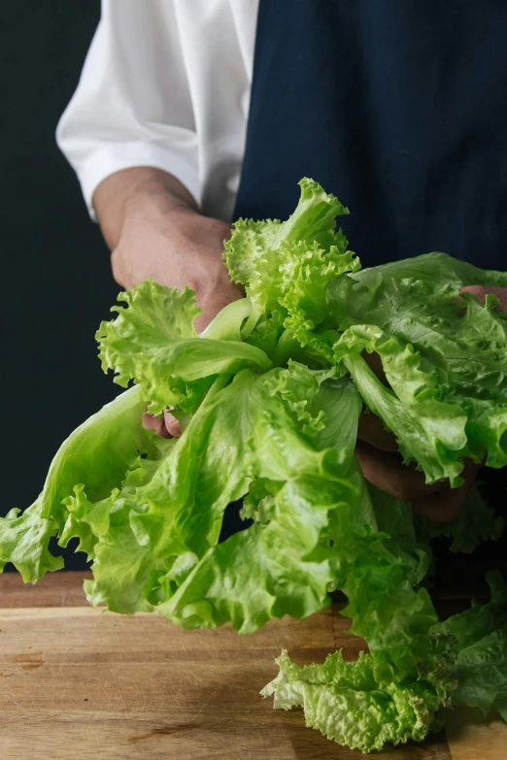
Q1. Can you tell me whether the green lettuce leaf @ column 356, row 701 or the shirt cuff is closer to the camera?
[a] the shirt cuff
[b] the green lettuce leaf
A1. b

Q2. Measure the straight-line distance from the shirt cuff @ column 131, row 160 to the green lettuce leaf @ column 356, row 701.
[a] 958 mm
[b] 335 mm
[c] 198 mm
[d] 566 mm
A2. d

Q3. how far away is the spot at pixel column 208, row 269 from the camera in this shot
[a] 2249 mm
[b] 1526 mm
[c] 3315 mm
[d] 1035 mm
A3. d

